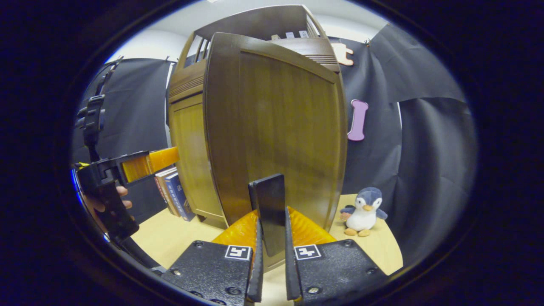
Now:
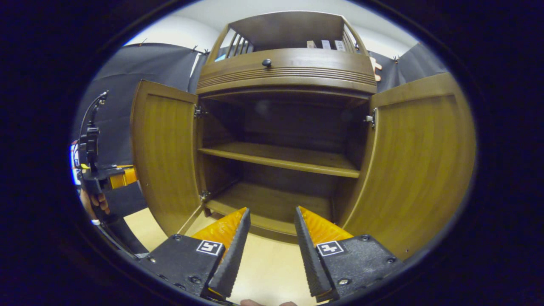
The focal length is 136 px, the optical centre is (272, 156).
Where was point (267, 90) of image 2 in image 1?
hidden
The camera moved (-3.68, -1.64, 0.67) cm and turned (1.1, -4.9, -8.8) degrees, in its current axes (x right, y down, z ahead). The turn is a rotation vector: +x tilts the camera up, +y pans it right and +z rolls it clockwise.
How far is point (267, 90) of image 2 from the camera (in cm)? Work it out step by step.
In image 1: hidden, so can't triangulate
Depth ≈ 30.8 cm
